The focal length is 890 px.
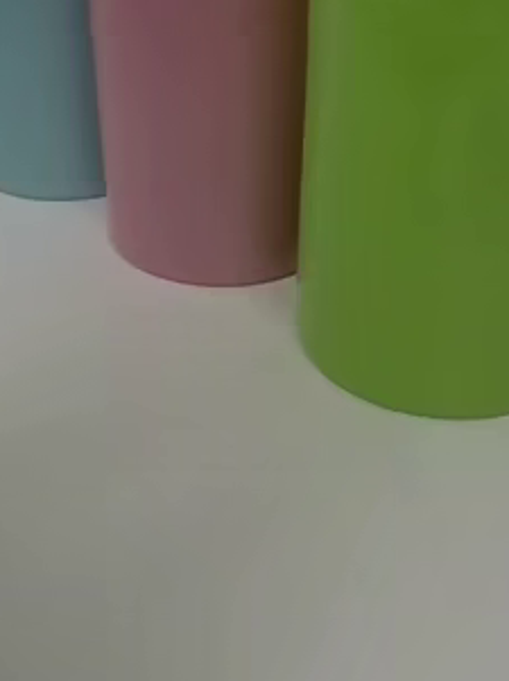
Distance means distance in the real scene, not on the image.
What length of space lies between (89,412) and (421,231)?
0.182 m

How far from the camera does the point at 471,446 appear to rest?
42.7 centimetres

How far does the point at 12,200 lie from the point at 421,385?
34.9 cm

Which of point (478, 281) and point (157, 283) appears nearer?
point (478, 281)

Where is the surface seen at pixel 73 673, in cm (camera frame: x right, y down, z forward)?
(-6.5, 12.0, 31.7)

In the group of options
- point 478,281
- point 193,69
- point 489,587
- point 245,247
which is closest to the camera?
point 489,587

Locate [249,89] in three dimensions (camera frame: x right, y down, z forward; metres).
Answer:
(-0.003, -0.133, 0.470)

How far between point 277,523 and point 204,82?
23.4 centimetres

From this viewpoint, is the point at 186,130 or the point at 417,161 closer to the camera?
the point at 417,161

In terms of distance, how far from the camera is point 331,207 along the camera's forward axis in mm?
424

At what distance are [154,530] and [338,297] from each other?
0.147 metres

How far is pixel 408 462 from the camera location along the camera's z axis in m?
0.416

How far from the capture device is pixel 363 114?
383mm

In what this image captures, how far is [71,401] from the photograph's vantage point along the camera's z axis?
447mm

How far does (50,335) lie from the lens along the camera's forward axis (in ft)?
1.620

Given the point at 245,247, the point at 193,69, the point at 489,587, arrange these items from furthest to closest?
1. the point at 245,247
2. the point at 193,69
3. the point at 489,587

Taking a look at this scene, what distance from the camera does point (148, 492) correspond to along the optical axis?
1.294 feet

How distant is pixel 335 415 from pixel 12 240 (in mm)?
267

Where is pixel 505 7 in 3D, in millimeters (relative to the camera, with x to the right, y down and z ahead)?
(92, -123, 330)

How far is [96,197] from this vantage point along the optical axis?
641mm

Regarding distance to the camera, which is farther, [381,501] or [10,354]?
[10,354]

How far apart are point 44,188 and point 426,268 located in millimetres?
334

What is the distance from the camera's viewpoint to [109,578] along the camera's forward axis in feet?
1.162
